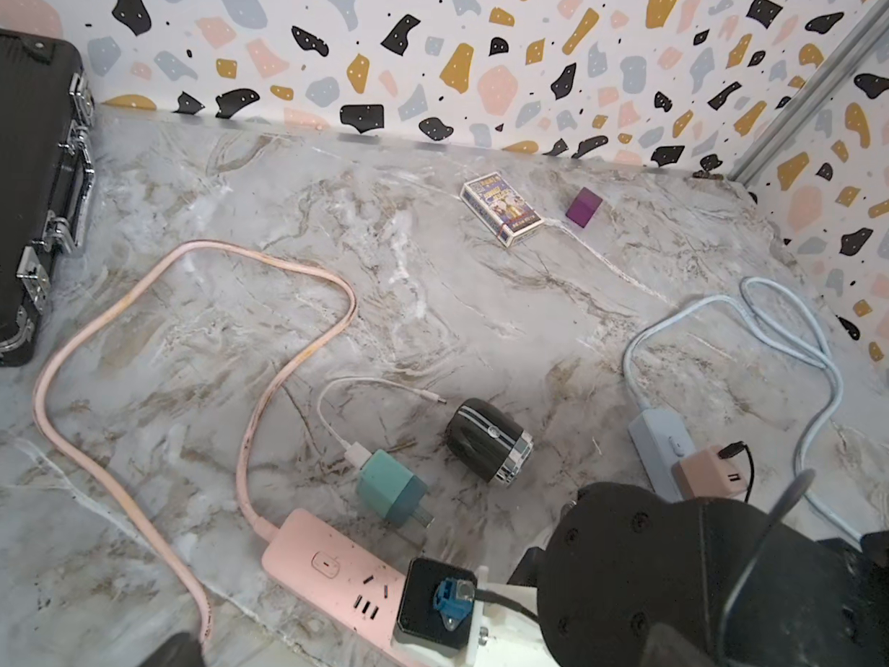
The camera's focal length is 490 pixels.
If a waterline drawn on the image rose steadily from its bottom edge, which of the electric shaver at column 488, row 441 or the pink power strip at column 330, row 565 would it reach first? Format: JSON
Answer: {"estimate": "the pink power strip"}
If the gripper swept sideways toward the pink power strip at column 330, row 565, which of its sides, left or right, would the gripper reach first, as seen from the camera? Format: JSON
Answer: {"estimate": "right"}
Suppose a light puff of air blows the pink power strip at column 330, row 565 slightly toward the camera's right. Do the pink power strip at column 330, row 565 and the electric shaver at column 488, row 441 end up closer together or further apart? Format: JSON
Answer: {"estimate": "closer together"}
If each object's y is its pixel distance from the top edge of the image, which is farther from zero, the pink power strip at column 330, row 565 or the electric shaver at column 488, row 441? Format: JSON
Answer: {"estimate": "the pink power strip"}
Suppose the electric shaver at column 488, row 441 is dragged straight away from the white power strip at column 658, row 437. Which way does it move in the camera's view, left or right? Format: JSON
Answer: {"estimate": "left"}
